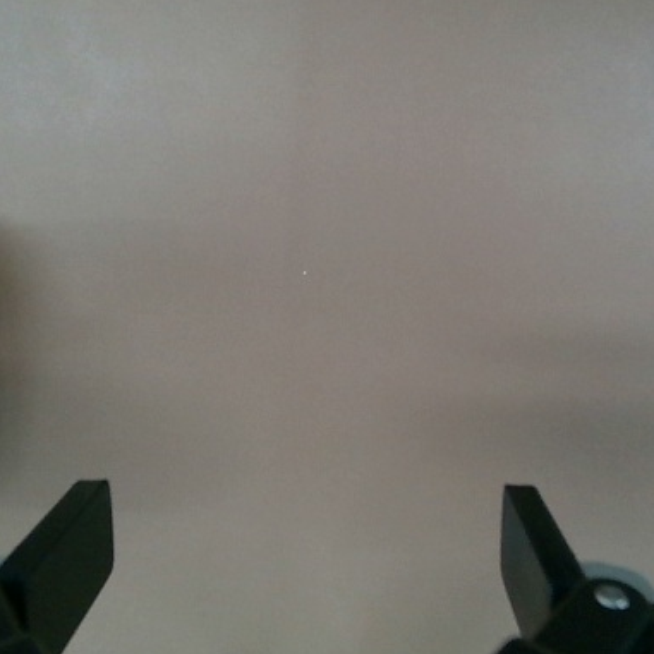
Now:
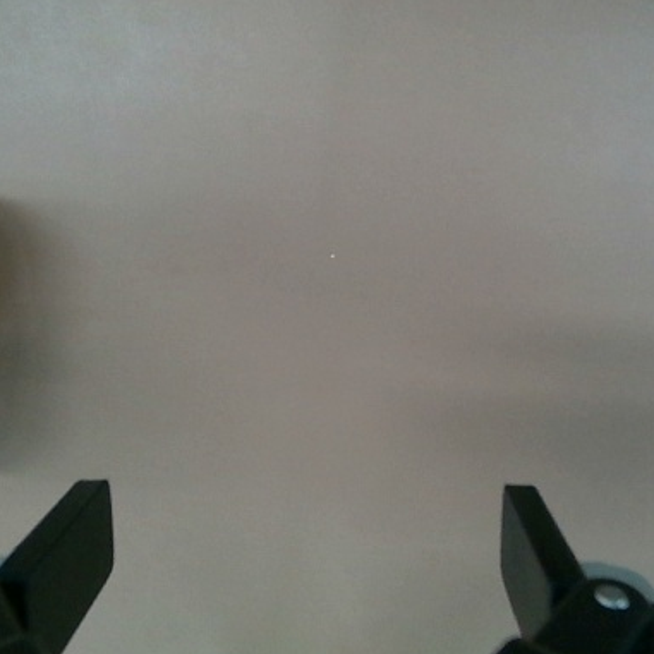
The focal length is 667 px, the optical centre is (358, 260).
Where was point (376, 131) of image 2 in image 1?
[341, 147]
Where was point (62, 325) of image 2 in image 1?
[42, 353]
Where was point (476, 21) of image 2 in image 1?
[433, 35]
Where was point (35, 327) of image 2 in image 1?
[15, 356]
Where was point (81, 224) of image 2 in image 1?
[56, 253]
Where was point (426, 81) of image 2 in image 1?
[387, 96]
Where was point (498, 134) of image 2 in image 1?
[461, 145]
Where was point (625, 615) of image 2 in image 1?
on the gripper
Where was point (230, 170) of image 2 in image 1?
[200, 193]
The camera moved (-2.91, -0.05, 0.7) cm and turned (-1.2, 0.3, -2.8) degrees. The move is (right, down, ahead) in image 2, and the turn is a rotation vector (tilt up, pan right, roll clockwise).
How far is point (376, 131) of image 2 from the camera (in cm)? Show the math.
Same point in image 1: (341, 147)
Lens distortion: small
With the camera's turn undone = (341, 147) rotated by (1.2, -0.3, 2.8) degrees = (343, 132)
Shift in x = 343 - 376 = -33 px
Pixels from centre = 343 - 358 = -15 px
Depth = (focal length × move right - pixels from centre × move ahead) / shift = (667 × (-2.91) - (-15) × 0.7) / (-33) = (-1940.97 - (-10.5)) / (-33) = -1930.47 / (-33) = 58.5 cm
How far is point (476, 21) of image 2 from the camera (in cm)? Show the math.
Same point in image 1: (433, 35)
Lens distortion: small
With the camera's turn undone = (433, 35) rotated by (1.2, -0.3, 2.8) degrees = (441, 23)
Shift in x = 441 - 476 = -35 px
Pixels from centre = 441 - 358 = 83 px
Depth = (focal length × move right - pixels from centre × move ahead) / shift = (667 × (-2.91) - 83 × 0.7) / (-35) = (-1940.97 - 58.1) / (-35) = -1999.07 / (-35) = 57.1 cm
